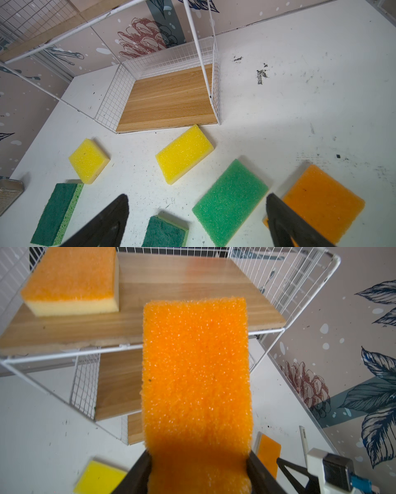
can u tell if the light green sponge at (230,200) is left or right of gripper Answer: right
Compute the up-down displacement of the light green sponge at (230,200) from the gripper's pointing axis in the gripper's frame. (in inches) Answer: 4.9 down
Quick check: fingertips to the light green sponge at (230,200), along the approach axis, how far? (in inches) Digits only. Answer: 3.4
